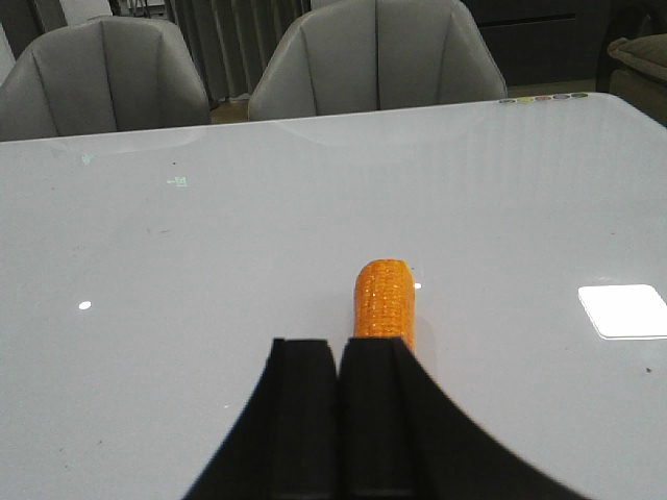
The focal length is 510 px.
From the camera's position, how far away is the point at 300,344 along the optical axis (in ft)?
0.365

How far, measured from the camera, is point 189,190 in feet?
2.161

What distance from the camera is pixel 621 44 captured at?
150.7cm

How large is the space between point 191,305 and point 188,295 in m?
0.016

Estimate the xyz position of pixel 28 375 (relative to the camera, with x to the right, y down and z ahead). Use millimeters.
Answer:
(-220, 100, 378)

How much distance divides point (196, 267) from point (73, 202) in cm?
27.3

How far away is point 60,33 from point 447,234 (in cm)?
105.1

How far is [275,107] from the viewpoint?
968 mm

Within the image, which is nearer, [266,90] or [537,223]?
[537,223]

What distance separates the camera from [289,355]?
0.107 metres

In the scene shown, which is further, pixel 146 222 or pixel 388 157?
pixel 388 157

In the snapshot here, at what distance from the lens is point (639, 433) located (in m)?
0.286

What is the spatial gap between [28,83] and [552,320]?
3.867ft

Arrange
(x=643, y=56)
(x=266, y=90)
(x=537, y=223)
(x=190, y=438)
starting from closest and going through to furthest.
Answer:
(x=190, y=438) → (x=537, y=223) → (x=266, y=90) → (x=643, y=56)

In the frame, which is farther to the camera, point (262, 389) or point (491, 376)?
point (491, 376)

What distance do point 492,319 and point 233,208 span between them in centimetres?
32.9

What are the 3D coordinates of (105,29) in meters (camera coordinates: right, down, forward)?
(-0.496, -0.461, 1.145)

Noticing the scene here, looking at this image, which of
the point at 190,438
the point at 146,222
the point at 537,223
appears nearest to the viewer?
the point at 190,438

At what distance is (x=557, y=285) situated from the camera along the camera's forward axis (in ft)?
1.333

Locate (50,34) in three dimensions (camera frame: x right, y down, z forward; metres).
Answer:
(-0.616, -0.447, 1.140)

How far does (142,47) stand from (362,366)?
46.67 inches

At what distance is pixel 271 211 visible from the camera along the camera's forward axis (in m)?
0.576

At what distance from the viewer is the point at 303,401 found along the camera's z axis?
92mm
